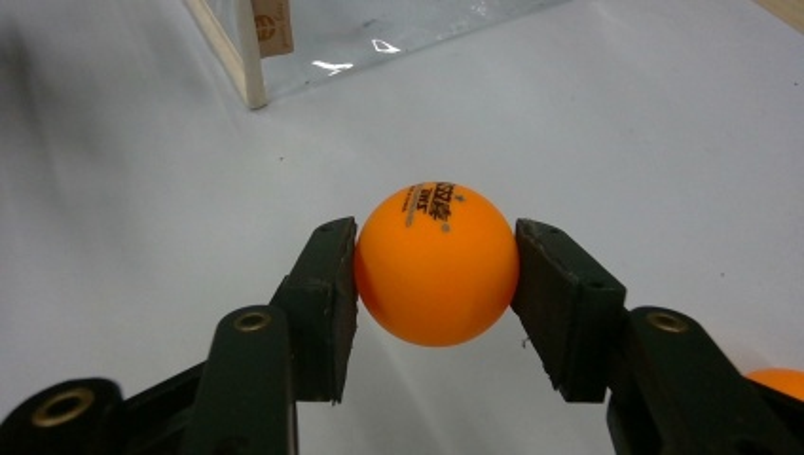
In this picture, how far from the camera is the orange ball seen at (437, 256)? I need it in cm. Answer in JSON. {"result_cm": 7.2}
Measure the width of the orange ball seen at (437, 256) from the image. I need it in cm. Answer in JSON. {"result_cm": 3.2}
